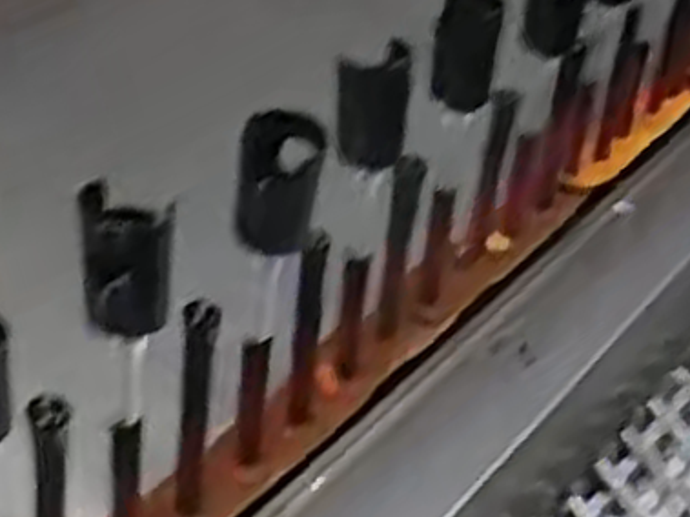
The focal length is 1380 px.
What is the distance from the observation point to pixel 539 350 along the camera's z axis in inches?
38.36

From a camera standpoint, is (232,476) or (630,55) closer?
(232,476)

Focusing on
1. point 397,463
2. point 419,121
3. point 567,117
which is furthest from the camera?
point 567,117

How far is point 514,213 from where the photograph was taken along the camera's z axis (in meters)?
0.98

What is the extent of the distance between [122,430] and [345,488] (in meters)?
0.22

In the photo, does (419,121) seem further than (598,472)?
No

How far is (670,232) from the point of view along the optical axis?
1120 mm

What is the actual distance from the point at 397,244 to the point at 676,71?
16.87 inches

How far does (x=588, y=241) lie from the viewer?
3.396 feet

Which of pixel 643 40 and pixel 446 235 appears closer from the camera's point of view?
pixel 446 235

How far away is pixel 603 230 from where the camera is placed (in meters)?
1.06

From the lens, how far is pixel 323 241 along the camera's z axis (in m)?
0.76

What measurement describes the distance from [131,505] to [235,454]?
0.09 metres

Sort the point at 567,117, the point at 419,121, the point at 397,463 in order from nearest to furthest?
the point at 419,121 < the point at 397,463 < the point at 567,117

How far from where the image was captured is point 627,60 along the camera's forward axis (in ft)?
3.56

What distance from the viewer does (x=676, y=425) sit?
1.05 meters

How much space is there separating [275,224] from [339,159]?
0.347 ft

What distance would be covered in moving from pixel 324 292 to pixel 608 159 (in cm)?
37.6

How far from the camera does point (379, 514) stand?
89.2 cm

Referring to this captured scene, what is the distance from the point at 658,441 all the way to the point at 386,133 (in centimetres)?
40.8

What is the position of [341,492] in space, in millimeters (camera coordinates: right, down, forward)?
(-2, 147, 875)

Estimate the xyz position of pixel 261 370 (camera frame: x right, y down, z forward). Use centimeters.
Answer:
(-4.7, 6.3, 78.5)

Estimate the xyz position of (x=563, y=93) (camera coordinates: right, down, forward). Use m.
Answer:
(0.156, -0.118, 0.983)
